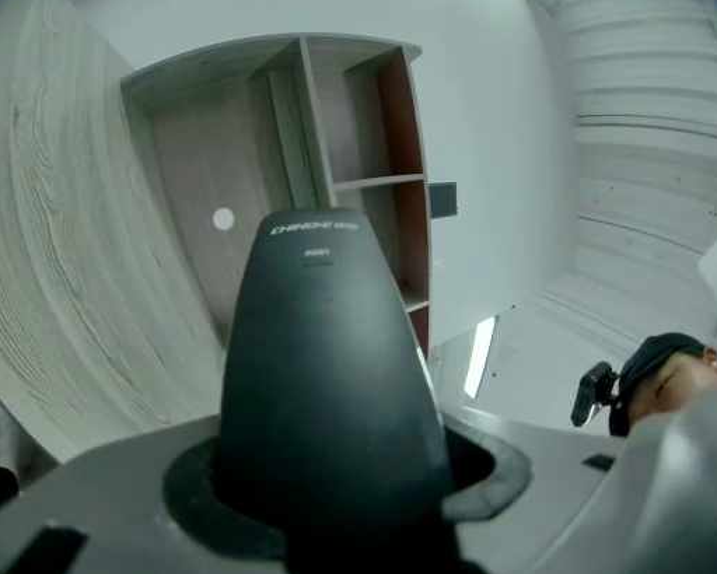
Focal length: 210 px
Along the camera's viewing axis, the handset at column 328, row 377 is 3 inches out.
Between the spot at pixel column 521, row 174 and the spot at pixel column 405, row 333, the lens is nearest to the spot at pixel column 405, row 333.
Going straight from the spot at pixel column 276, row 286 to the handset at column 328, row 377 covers 2 inches.
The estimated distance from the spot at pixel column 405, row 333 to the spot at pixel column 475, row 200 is 30 inches.
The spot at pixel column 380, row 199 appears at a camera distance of 21 inches.
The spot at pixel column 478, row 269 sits 31 inches from the camera.
